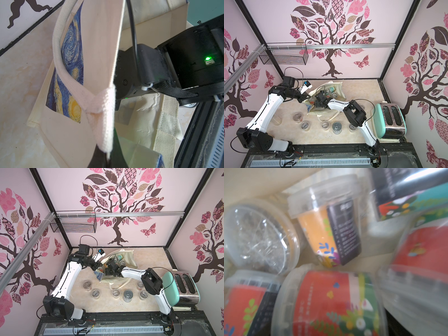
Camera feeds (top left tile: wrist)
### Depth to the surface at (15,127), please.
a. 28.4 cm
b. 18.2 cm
a. 28.4 cm

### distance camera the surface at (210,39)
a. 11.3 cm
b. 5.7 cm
a. 11.3 cm

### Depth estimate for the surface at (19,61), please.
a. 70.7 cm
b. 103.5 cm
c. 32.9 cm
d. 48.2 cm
c. 32.9 cm

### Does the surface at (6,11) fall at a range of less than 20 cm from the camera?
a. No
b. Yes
a. No

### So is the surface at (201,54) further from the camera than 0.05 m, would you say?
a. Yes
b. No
a. Yes

